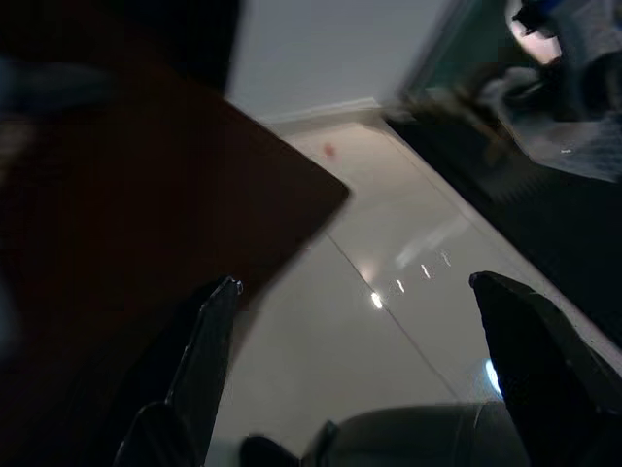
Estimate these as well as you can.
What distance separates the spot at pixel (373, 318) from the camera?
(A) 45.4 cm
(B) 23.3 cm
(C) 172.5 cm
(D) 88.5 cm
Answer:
D
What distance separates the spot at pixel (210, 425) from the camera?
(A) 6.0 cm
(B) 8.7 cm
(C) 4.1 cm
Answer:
B
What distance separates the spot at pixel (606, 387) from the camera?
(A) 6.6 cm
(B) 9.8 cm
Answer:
A
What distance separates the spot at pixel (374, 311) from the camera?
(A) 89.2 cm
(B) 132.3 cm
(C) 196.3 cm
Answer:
A
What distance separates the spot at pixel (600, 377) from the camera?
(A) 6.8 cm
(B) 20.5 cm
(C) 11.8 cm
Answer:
A
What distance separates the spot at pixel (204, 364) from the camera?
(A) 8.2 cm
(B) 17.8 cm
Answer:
A
